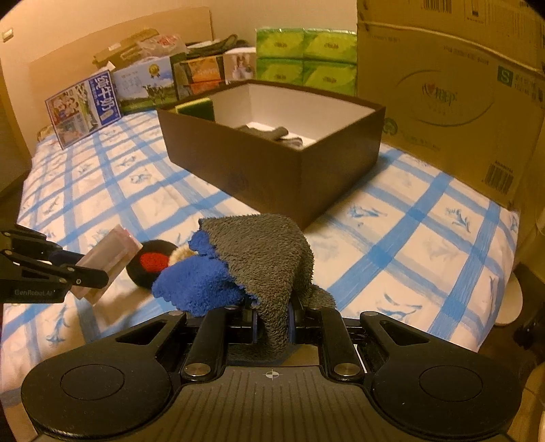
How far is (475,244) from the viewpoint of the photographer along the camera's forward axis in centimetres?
28.4

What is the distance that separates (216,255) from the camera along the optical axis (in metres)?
0.13

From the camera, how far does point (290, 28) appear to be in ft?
1.53

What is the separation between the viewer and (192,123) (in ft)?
1.14

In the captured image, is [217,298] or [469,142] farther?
[469,142]

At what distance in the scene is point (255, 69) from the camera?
0.60 m

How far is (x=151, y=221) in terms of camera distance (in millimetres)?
356

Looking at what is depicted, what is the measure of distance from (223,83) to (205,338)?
83.8 centimetres

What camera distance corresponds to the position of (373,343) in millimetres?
72

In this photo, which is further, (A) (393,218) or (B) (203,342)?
(A) (393,218)

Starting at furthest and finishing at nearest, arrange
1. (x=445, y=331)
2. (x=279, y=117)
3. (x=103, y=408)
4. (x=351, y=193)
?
(x=279, y=117) > (x=351, y=193) > (x=445, y=331) > (x=103, y=408)

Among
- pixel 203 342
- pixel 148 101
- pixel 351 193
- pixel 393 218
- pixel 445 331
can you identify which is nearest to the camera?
pixel 203 342

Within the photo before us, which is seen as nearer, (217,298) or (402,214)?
(217,298)

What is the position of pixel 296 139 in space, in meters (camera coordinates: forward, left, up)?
(0.475, -0.047, 0.184)

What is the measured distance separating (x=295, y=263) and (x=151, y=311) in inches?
8.22

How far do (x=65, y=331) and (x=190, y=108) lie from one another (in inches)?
16.63

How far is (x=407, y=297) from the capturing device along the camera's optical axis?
0.25 metres

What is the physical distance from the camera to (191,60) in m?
0.67

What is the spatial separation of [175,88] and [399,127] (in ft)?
2.44

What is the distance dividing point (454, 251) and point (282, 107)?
44.2cm

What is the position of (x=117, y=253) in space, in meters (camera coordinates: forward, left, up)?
(0.220, 0.153, -0.019)

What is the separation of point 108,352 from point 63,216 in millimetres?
504

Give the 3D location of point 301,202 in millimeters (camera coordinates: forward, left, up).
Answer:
(287, -33, 36)
